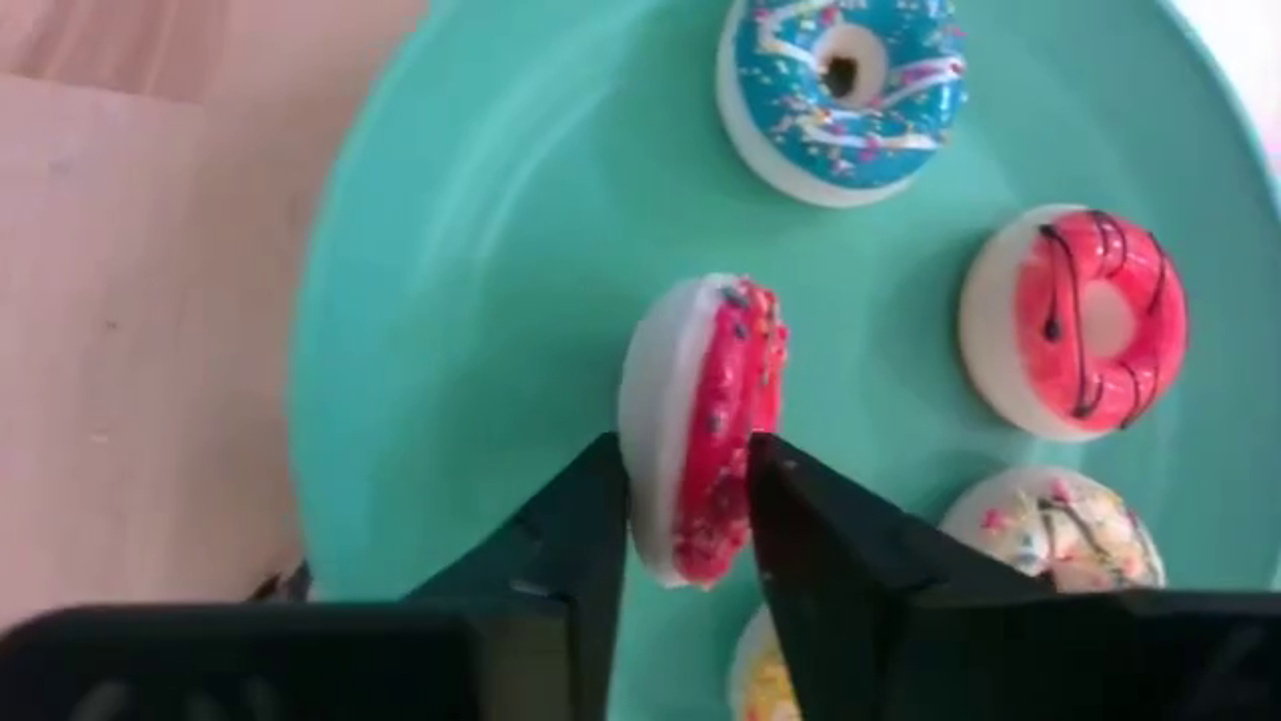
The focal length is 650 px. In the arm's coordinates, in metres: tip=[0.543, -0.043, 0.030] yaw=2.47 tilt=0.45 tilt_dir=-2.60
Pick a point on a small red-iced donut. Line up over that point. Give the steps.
Small red-iced donut: pixel (703, 421)
Going straight down, the gripper lands at: (699, 467)
Offset right in the image: about -0.003 m
Offset up in the image: about 0.009 m
Image right, in the arm's axes = (cos(yaw), sin(yaw)) = (cos(2.47), sin(2.47)) = (-0.783, 0.622)
Image up, in the arm's axes = (-sin(yaw), cos(yaw)) = (-0.622, -0.783)
Move = offset right * image right + offset up * image up = -0.003 * (-0.783, 0.622) + 0.009 * (-0.622, -0.783) = (-0.003, -0.009) m
Target = tip + move = (0.543, -0.043) + (-0.003, -0.009) = (0.540, -0.052) m
Length of the move = sqrt((-0.003)^2 + (-0.009)^2) = 0.009 m
Lined up before moving (within 0.02 m)? 0.009 < 0.02, so yes
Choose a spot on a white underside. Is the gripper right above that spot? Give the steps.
White underside: pixel (645, 433)
Going straight down, the gripper lands at: (699, 467)
Offset right in the image: about -0.011 m
Offset up in the image: about 0.006 m
Image right, in the arm's axes = (cos(yaw), sin(yaw)) = (cos(2.47), sin(2.47)) = (-0.783, 0.622)
Image up, in the arm's axes = (-sin(yaw), cos(yaw)) = (-0.622, -0.783)
Move = offset right * image right + offset up * image up = -0.011 * (-0.783, 0.622) + 0.006 * (-0.622, -0.783) = (0.005, -0.012) m
Target = tip + move = (0.543, -0.043) + (0.005, -0.012) = (0.548, -0.055) m
Length of the move = sqrt(0.005^2 + (-0.012)^2) = 0.013 m
Lined up (within 0.02 m)? 0.013 < 0.02, so yes
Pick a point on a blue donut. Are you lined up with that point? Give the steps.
Blue donut: pixel (841, 83)
Going straight down, the gripper lands at: (699, 467)
Offset right in the image: about 0.028 m
Offset up in the image: about 0.069 m
Image right, in the arm's axes = (cos(yaw), sin(yaw)) = (cos(2.47), sin(2.47)) = (-0.783, 0.622)
Image up, in the arm's axes = (-sin(yaw), cos(yaw)) = (-0.622, -0.783)
Move = offset right * image right + offset up * image up = 0.028 * (-0.783, 0.622) + 0.069 * (-0.622, -0.783) = (-0.065, -0.037) m
Target = tip + move = (0.543, -0.043) + (-0.065, -0.037) = (0.478, -0.080) m
Length of the move = sqrt((-0.065)^2 + (-0.037)^2) = 0.075 m
Lined up (within 0.02 m)? 0.075 >= 0.02, so no
